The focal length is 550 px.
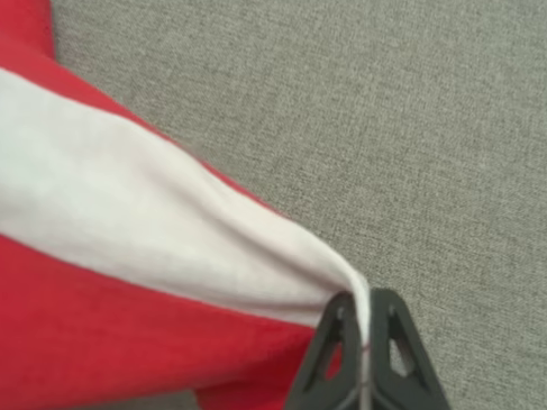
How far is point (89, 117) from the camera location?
0.16 metres

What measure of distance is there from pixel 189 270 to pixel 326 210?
0.06 m

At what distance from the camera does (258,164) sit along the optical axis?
18.5cm

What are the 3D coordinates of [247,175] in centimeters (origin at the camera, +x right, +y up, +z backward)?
(-0.7, 0.9, -18.3)

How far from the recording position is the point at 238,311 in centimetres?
13.9

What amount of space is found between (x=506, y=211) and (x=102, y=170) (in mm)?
130

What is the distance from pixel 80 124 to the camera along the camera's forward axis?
157 millimetres

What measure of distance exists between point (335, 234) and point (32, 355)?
9.0 cm

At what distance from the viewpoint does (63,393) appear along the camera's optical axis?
0.452 feet

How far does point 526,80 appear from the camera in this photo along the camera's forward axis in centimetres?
22.2

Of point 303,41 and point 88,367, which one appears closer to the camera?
point 88,367

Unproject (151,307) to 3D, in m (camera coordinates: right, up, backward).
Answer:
(-0.030, -0.026, -0.143)

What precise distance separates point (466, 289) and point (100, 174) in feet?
0.37

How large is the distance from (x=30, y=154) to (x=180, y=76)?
0.06 metres

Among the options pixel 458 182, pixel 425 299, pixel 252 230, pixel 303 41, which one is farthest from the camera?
pixel 303 41

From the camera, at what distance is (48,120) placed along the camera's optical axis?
158 mm

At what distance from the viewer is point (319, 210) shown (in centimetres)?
17.9

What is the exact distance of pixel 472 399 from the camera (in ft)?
0.50

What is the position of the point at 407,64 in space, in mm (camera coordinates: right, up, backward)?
(53, 55, -218)

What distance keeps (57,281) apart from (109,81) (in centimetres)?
7.8

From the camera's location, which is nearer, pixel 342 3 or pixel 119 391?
pixel 119 391

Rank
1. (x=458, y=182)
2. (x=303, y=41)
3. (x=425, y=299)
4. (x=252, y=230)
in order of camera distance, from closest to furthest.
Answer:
(x=252, y=230) → (x=425, y=299) → (x=458, y=182) → (x=303, y=41)
